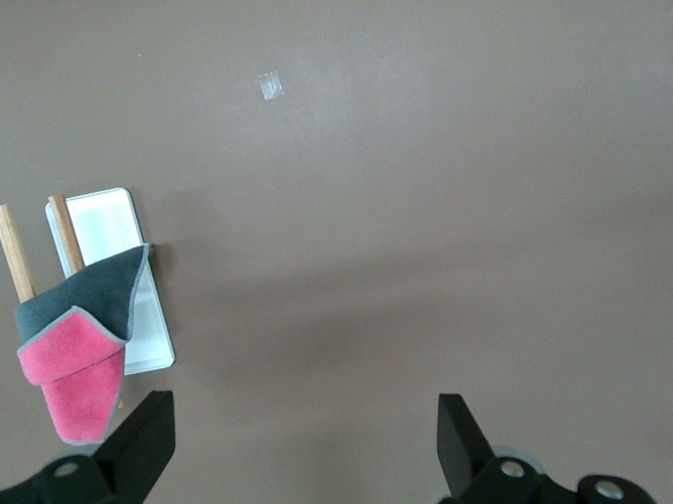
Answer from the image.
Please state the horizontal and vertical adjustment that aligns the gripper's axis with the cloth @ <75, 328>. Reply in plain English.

The sideways and vertical offset from the gripper's axis to the cloth @ <75, 328> is 25.5 cm to the left and 6.0 cm down.

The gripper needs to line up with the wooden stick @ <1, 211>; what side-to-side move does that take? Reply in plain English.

Maybe 27.2 cm to the left.

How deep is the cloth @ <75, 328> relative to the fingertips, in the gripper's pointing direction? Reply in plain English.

The cloth @ <75, 328>: 28.0 cm.

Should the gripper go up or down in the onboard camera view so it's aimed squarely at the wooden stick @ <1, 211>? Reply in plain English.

Shift up, then it points at the wooden stick @ <1, 211>.

